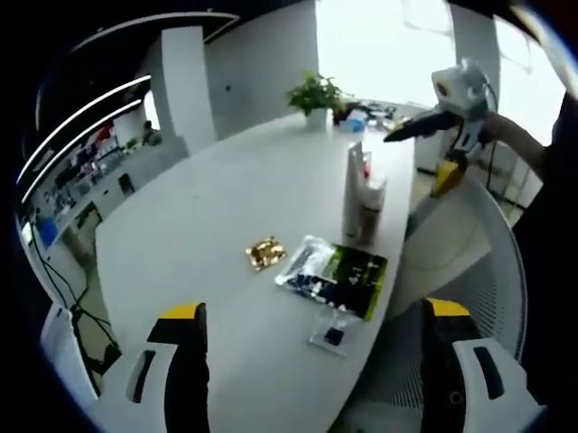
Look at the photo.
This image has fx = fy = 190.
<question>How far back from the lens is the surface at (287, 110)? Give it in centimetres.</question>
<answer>241.7 cm.</answer>
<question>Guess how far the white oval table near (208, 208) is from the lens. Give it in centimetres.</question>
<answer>48.2 cm.</answer>
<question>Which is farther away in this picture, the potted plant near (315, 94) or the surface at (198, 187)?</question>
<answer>The potted plant near (315, 94).</answer>
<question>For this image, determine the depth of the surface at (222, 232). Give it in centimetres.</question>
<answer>40.2 cm.</answer>
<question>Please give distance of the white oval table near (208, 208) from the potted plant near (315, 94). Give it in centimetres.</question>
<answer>87.7 cm.</answer>
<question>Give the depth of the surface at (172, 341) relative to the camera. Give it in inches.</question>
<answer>2.2 in.</answer>
